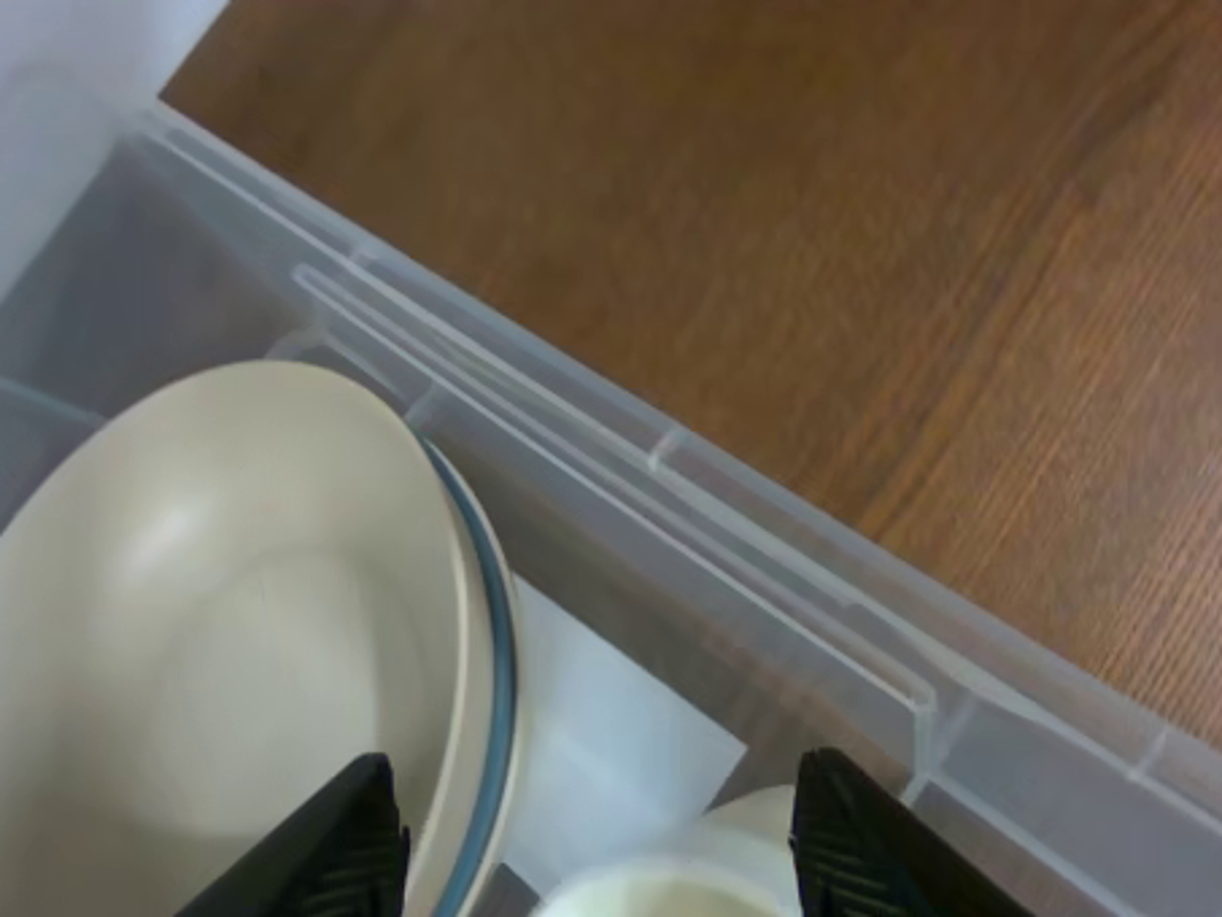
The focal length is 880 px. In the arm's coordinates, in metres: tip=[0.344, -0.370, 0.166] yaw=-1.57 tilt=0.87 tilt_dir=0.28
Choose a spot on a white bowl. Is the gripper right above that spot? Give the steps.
White bowl: at (217, 632)
Spot straight below the gripper: (795, 817)
Gap right in the image ≈ -0.184 m
Gap up in the image ≈ 0.058 m
Image right, in the arm's axes = (cos(yaw), sin(yaw)) = (cos(-1.57), sin(-1.57)) = (0.001, -1.000)
Image up, in the arm's axes = (-sin(yaw), cos(yaw)) = (1.000, 0.001)
Move = gap right × image right + gap up × image up = -0.184 × (0.001, -1.000) + 0.058 × (1.000, 0.001) = (0.058, 0.184) m
Goal = tip + move = (0.344, -0.370) + (0.058, 0.184) = (0.402, -0.186) m
Distance to move = √(0.058² + 0.184²) = 0.193 m
Lined up (within 0.02 m)? 0.193 ≥ 0.02, so no
